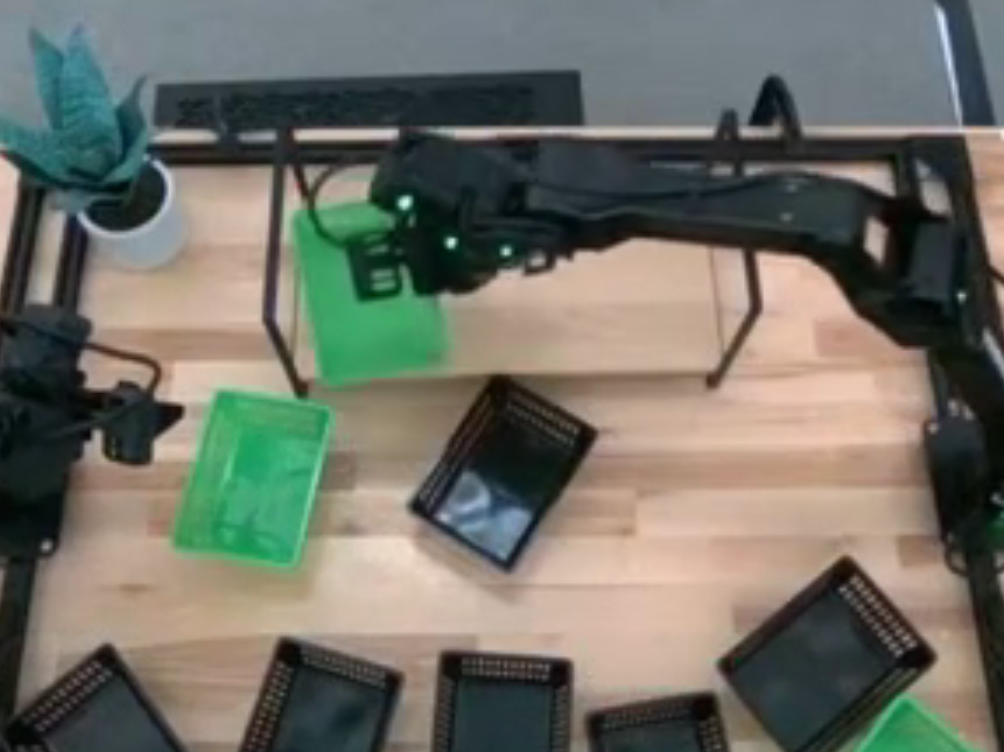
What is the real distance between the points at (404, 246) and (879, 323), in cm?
37.1
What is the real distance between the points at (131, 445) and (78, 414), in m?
0.06
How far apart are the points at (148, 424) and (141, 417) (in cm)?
0.9
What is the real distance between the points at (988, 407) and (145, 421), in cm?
63.5
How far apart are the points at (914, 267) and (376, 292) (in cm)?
39.6
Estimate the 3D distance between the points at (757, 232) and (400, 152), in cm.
25.9
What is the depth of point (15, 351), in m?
0.84
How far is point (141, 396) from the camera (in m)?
0.80
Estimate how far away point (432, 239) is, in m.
0.90
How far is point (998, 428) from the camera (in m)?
0.88
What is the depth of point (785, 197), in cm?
72.8
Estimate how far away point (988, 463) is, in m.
0.91
